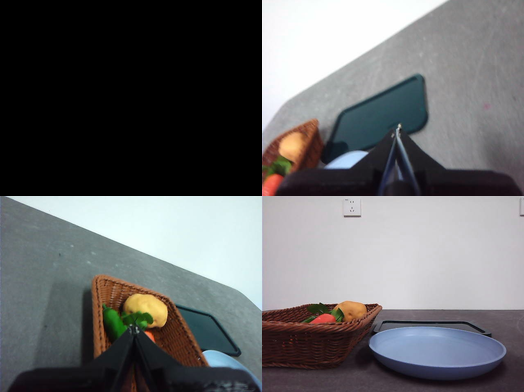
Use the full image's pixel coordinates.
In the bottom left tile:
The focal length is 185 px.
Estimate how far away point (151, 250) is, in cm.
84.8
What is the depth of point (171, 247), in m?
0.864
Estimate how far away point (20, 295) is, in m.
0.311
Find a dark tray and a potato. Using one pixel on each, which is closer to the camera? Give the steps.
Dark tray: pixel (208, 333), depth ≈ 52.6 cm
Potato: pixel (146, 310), depth ≈ 34.5 cm
Comparison: 34.5 < 52.6
Answer: potato
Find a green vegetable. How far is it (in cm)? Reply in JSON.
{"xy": [112, 322], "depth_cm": 30.4}
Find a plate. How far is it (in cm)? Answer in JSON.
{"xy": [223, 359], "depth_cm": 43.0}
